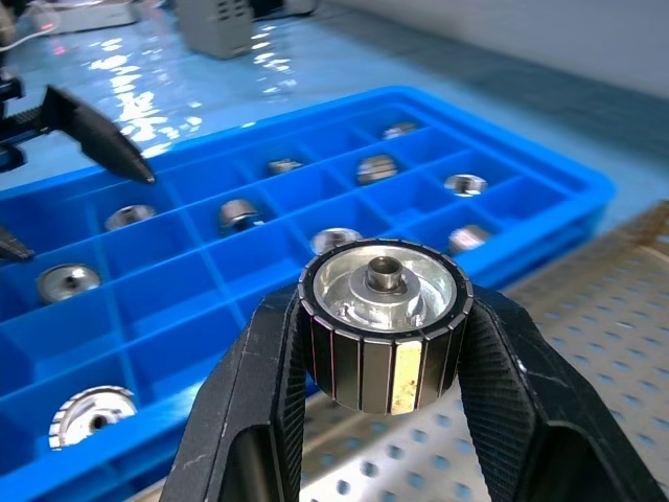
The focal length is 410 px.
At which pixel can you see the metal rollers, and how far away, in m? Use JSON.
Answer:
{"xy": [383, 283], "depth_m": 0.083}

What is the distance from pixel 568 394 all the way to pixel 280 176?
25.9cm

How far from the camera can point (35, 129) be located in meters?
0.214

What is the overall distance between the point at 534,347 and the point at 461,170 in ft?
0.903

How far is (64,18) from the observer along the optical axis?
0.861 metres

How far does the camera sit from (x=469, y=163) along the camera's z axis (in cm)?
32.5

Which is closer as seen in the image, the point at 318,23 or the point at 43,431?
the point at 43,431

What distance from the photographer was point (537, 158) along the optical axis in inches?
10.83

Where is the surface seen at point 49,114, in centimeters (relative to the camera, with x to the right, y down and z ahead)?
(-15.1, -7.5, 21.8)

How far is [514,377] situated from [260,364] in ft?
0.131

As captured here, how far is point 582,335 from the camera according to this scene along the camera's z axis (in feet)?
0.760

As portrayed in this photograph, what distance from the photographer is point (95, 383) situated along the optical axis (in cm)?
19.2

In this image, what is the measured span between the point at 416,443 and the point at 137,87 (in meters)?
0.620

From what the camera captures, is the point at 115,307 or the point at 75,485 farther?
the point at 115,307

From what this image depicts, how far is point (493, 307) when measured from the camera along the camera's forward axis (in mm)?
77

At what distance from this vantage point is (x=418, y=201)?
30.5cm

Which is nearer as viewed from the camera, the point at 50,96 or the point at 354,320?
the point at 354,320

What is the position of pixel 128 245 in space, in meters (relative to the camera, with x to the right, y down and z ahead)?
(-0.129, -0.006, 0.262)
